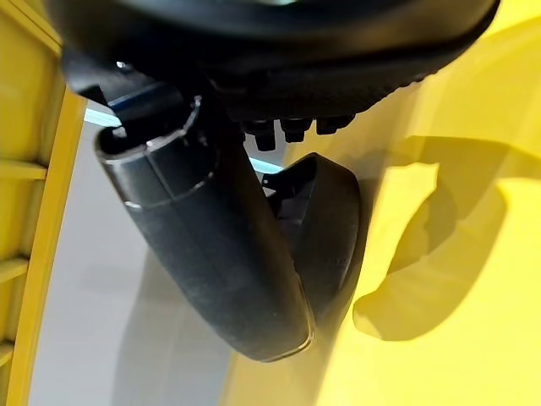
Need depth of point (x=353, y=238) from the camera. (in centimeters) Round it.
Roughly 17 centimeters.

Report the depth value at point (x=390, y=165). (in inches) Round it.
7 inches.

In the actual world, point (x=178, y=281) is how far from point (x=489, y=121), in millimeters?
Best guess: 148 millimeters.

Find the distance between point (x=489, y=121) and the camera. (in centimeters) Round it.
It's roughly 12 centimeters from the lens.

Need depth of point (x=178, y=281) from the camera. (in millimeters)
Close to 66 millimeters.

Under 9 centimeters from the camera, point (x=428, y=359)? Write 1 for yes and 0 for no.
0

